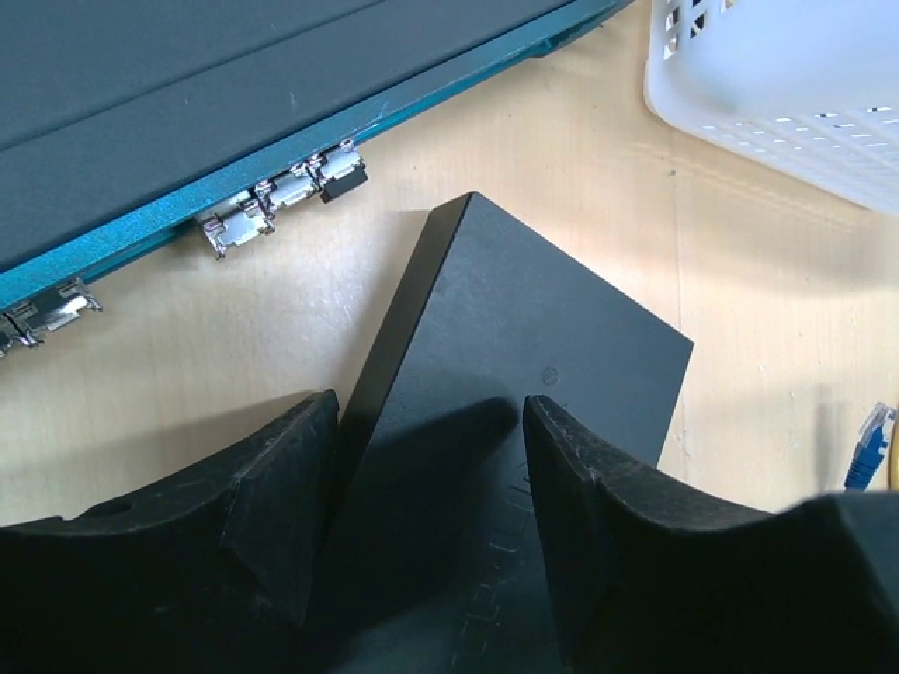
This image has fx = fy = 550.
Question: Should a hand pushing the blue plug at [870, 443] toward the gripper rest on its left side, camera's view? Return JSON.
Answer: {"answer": "no"}

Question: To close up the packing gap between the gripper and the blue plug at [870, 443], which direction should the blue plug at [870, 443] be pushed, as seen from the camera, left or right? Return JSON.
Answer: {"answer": "left"}

